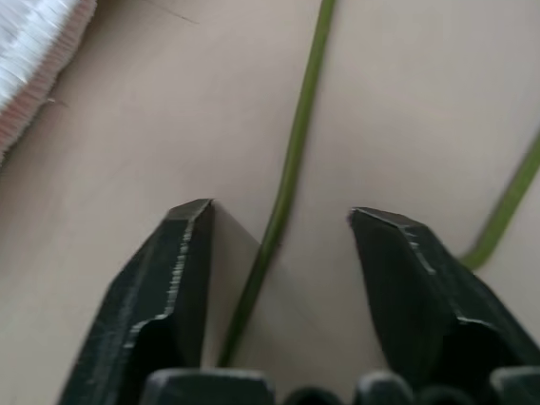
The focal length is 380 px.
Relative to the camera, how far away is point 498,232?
0.338 ft

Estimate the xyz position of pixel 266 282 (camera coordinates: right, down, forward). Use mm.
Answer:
(-1, 21, 98)

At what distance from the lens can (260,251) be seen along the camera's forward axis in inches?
3.95

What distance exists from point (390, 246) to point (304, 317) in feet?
0.10

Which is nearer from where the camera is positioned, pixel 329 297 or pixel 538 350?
pixel 538 350

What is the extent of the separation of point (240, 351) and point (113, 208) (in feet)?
0.17

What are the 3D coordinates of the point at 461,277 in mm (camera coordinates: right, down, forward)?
(33, 13, 66)

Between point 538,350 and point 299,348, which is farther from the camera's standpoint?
point 299,348

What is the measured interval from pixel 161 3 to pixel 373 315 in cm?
11.6

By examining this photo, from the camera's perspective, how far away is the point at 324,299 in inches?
3.84

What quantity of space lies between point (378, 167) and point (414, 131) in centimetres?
1.6

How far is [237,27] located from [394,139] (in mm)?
62

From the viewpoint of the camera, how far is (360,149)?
0.358 ft

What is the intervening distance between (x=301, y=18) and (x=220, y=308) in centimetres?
9.3

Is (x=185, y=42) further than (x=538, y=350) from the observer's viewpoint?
Yes

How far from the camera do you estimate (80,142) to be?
10.8 cm

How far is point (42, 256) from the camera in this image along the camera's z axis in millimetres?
101

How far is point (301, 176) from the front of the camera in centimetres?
10.6

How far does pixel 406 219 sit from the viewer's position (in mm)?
86

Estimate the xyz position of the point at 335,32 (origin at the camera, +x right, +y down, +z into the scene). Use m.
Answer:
(0.021, -0.054, 0.119)

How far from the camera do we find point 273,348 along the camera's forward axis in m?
0.09
